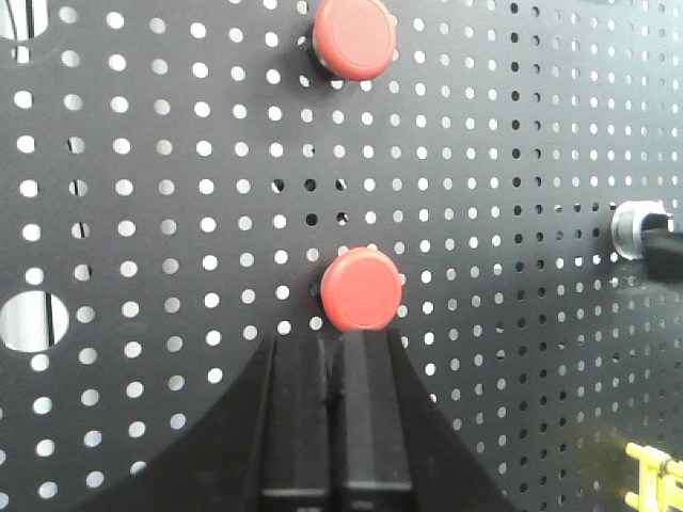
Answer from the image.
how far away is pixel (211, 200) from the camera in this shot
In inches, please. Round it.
9 in
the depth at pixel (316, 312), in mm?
240 mm
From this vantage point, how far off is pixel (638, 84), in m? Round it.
0.34 m
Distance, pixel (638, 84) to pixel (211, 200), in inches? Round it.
11 in
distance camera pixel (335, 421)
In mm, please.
87 mm
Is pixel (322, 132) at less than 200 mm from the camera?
Nope
